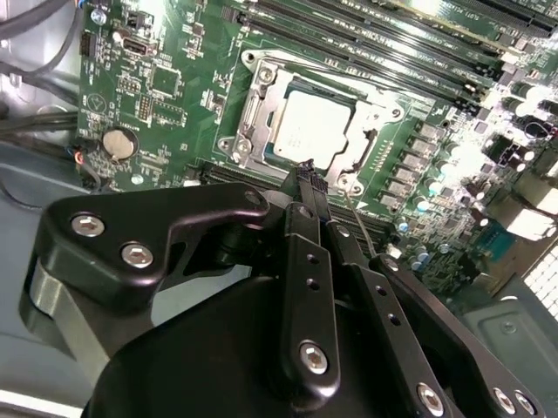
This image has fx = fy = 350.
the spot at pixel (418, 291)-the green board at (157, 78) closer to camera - the spot at pixel (418, 291)
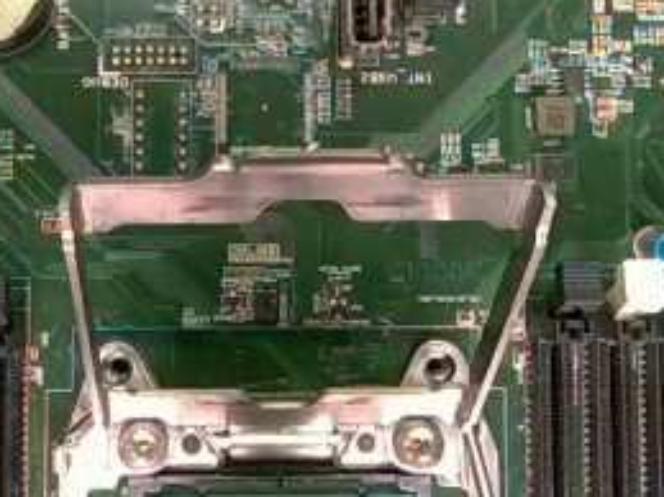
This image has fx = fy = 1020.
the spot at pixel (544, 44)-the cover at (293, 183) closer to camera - the cover at (293, 183)
